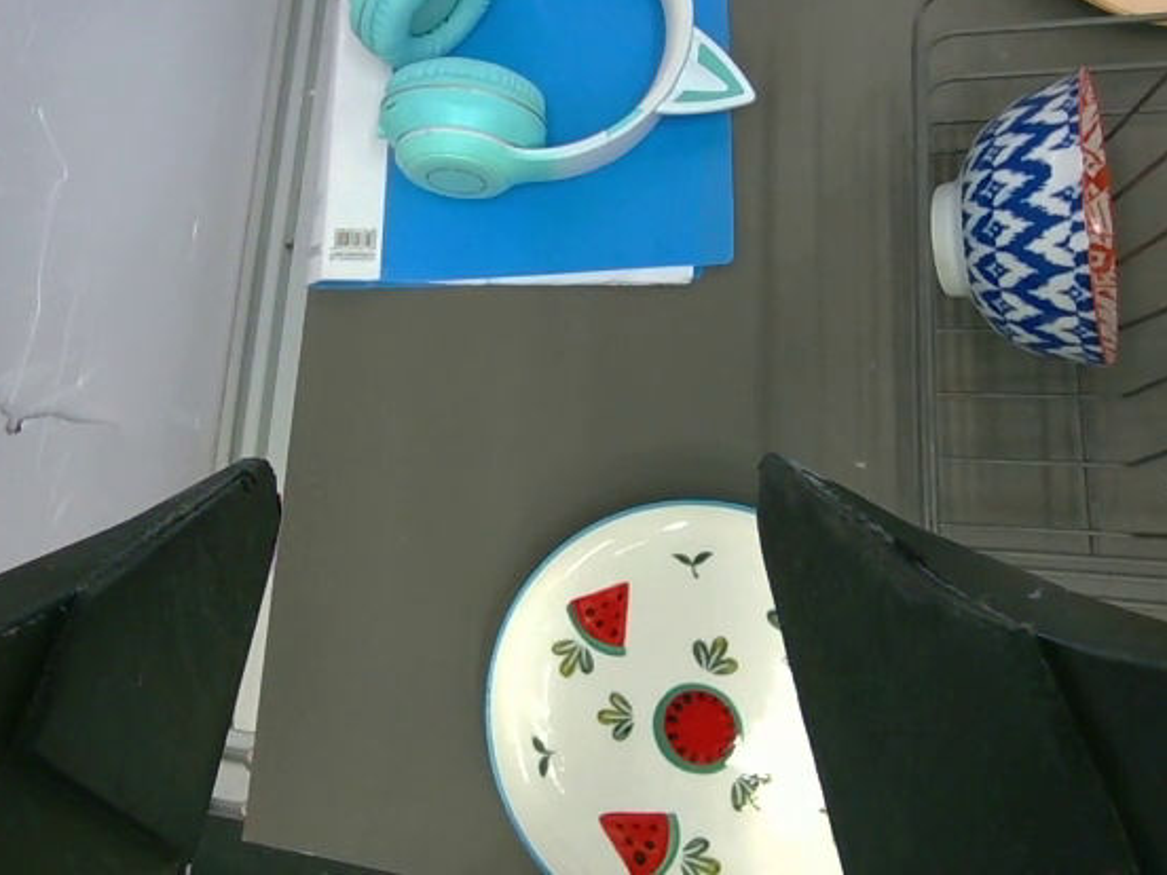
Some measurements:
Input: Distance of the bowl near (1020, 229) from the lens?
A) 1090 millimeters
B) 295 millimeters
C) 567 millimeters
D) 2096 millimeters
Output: B)
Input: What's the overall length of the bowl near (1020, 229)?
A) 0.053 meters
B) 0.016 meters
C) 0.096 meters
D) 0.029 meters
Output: C)
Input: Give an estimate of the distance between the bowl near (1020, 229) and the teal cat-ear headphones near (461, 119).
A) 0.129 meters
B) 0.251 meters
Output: B)
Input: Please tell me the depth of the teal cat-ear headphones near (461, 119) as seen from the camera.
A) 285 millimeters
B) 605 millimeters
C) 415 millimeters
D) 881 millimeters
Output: C)
